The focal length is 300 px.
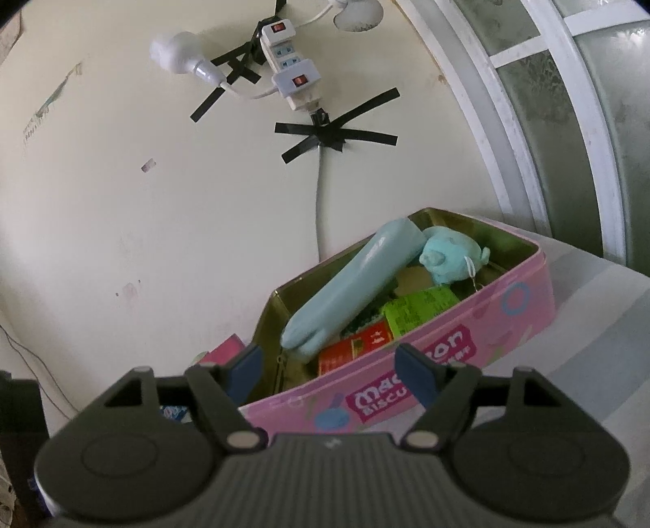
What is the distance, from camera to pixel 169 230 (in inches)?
19.75

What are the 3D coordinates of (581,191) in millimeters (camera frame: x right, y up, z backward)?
(386, 139, -336)

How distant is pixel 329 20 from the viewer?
0.390 meters

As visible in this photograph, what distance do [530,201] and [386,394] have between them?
0.485 metres

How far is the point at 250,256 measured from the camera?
1.748 feet

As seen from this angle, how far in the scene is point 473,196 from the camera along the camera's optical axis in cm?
52.1

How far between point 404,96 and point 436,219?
231mm

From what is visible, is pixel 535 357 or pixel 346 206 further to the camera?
pixel 346 206

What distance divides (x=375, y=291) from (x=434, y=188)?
11.36 inches

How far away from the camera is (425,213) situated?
0.470 metres

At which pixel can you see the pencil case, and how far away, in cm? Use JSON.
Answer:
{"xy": [354, 288], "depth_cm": 33.7}

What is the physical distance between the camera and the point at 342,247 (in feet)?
1.770

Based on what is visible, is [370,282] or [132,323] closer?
[370,282]

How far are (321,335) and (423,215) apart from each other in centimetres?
27.3

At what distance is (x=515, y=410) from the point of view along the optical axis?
0.060 m

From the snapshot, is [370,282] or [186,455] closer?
[186,455]

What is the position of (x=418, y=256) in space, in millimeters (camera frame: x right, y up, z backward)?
(101, 29, -345)

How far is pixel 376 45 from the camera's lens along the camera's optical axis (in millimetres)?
413
